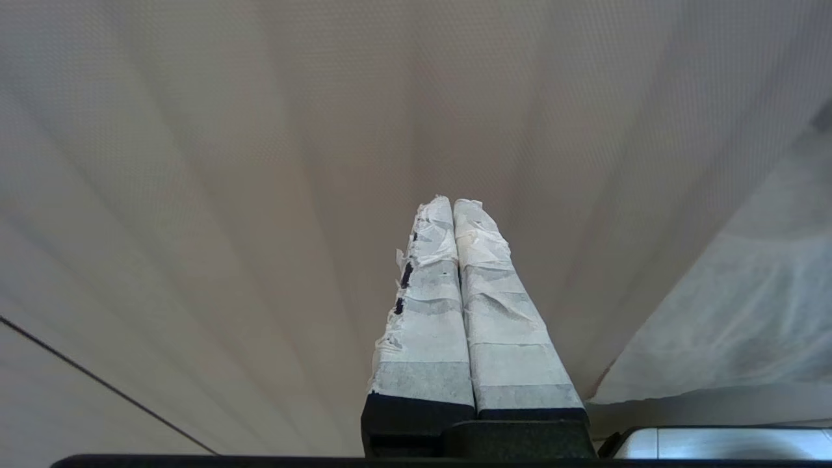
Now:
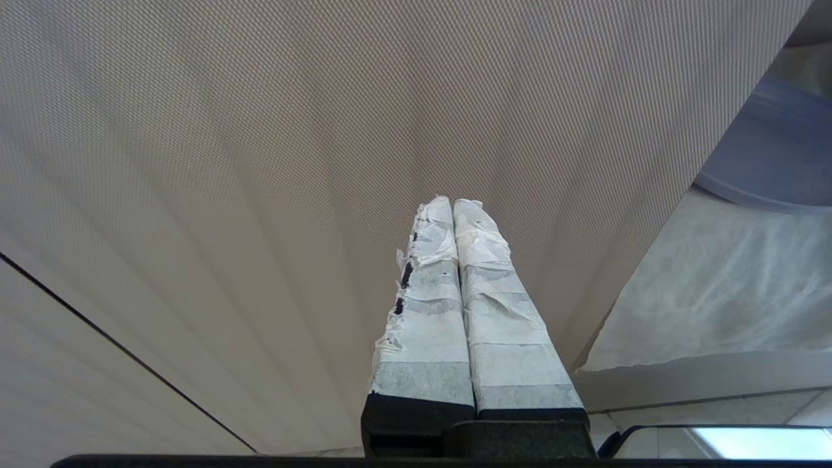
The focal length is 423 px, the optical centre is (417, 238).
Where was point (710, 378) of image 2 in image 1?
[723, 408]
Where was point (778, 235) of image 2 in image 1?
[805, 274]
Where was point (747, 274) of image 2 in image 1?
[770, 313]
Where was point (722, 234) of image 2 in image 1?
[745, 272]
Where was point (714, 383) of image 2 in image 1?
[727, 412]
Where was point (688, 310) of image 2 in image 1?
[706, 348]
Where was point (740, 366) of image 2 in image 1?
[755, 397]
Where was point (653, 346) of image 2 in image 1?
[667, 381]
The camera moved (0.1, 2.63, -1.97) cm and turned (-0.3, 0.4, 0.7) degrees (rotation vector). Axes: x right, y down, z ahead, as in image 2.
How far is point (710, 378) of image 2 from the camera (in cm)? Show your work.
Same point in image 1: (723, 408)
Lens distortion: small
Without the rotation = (723, 408) rotated by (0.3, -0.4, -0.7) degrees = (720, 401)
Parallax in y = 401 - 378 = 23 px
Pixels from centre = 401 - 238 = 163 px
Depth = (focal length * move down - pixels from centre * move ahead) / parallax = (423 * 2.63 - 163 * (-1.97)) / 23 = (1112.49 - (-321.11)) / 23 = 1433.6 / 23 = 62.3 cm
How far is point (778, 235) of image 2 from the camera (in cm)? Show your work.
Same point in image 1: (805, 274)
Lens distortion: small
Without the rotation = (805, 274) rotated by (0.3, -0.4, -0.7) degrees = (800, 267)
Parallax in y = 267 - 235 = 32 px
Pixels from centre = 267 - 238 = 29 px
Depth = (focal length * move down - pixels from centre * move ahead) / parallax = (423 * 2.63 - 29 * (-1.97)) / 32 = (1112.49 - (-57.13)) / 32 = 1169.62 / 32 = 36.6 cm
